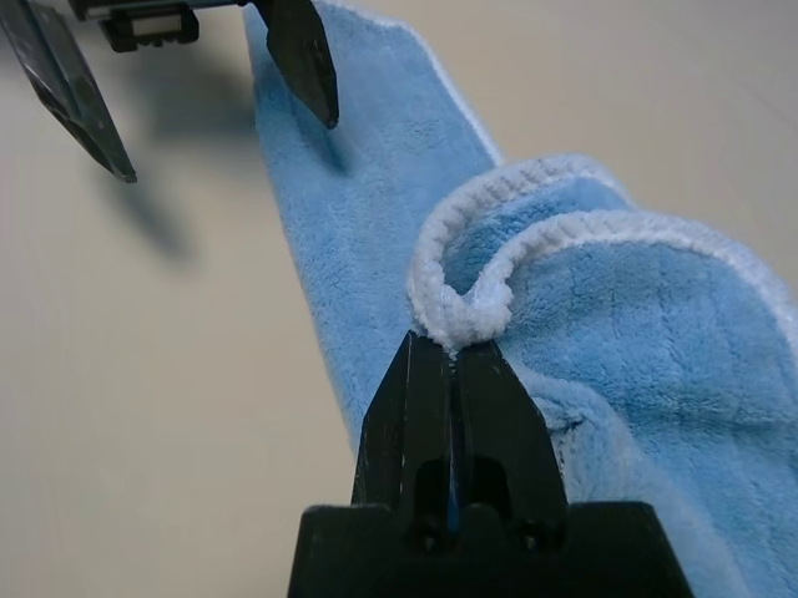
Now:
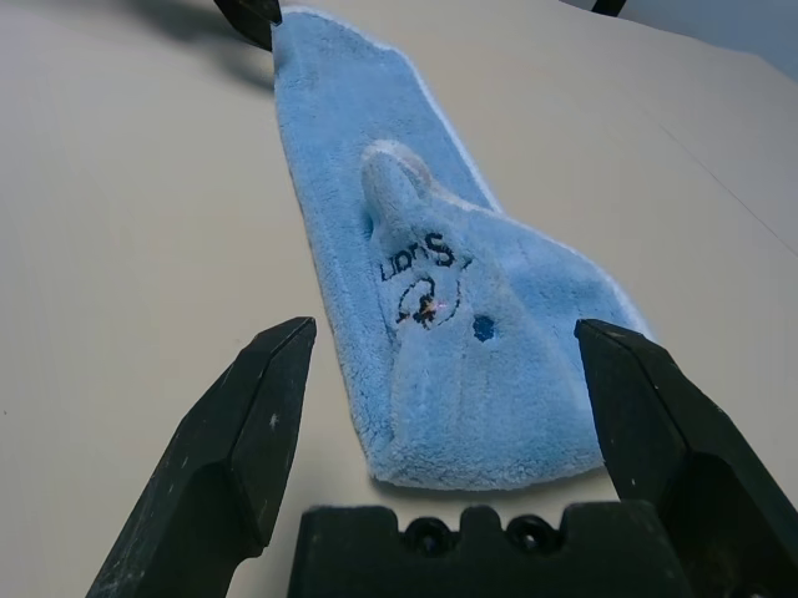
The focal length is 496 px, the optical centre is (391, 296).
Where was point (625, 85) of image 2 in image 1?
[680, 24]
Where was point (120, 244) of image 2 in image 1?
[59, 403]
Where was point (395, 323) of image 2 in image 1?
hidden
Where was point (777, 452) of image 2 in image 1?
out of view
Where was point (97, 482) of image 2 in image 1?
out of view
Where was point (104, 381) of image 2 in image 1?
out of view
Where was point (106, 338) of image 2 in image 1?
[41, 565]
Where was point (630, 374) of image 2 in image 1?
on the gripper
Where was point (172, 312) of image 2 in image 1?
[131, 501]
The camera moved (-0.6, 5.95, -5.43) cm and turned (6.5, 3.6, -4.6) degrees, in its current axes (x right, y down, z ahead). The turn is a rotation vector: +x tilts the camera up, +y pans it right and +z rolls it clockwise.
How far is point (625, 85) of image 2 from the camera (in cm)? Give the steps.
Same point in image 1: (680, 24)
Lens distortion: small
With the camera's turn undone = (680, 24) rotated by (-6.5, -3.6, 4.6) degrees = (644, 121)
Shift in y = 121 - 85 = 36 px
Pixels from centre = 121 - 296 = -175 px
Depth = (focal length * move down - pixels from centre * move ahead) / shift = (496 * 5.95 - (-175) * (-5.43)) / 36 = (2951.2 - 950.25) / 36 = 2000.95 / 36 = 55.6 cm
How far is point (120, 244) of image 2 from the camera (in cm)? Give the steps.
Same point in image 1: (59, 403)
Lens distortion: small
With the camera's turn undone = (59, 403) rotated by (-6.5, -3.6, 4.6) degrees = (-10, 439)
Shift in y = 439 - 244 = 195 px
Pixels from centre = 439 - 296 = 143 px
Depth = (focal length * move down - pixels from centre * move ahead) / shift = (496 * 5.95 - 143 * (-5.43)) / 195 = (2951.2 - (-776.49)) / 195 = 3727.69 / 195 = 19.1 cm
